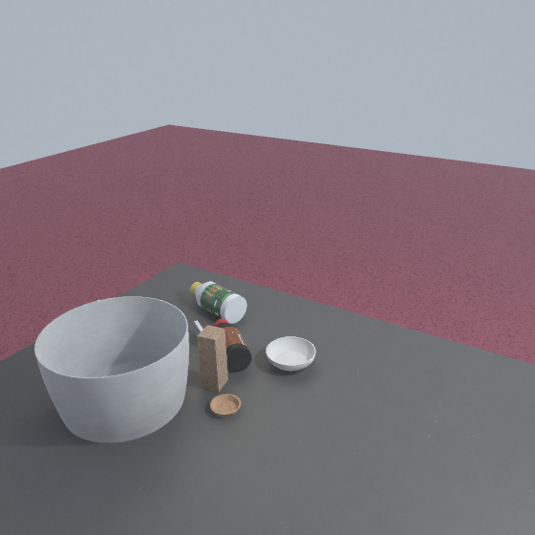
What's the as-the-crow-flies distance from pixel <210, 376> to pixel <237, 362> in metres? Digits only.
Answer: 0.07
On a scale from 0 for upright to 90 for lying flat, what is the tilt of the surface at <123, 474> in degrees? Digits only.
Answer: 90
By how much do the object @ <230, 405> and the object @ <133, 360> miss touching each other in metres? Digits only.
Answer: 0.05
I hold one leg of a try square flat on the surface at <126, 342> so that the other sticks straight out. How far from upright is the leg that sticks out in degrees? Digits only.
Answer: 81
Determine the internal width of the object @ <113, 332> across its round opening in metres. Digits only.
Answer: 0.23
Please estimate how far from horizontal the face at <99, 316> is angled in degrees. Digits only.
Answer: 87
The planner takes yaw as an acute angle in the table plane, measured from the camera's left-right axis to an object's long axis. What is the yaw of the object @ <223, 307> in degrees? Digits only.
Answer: 46
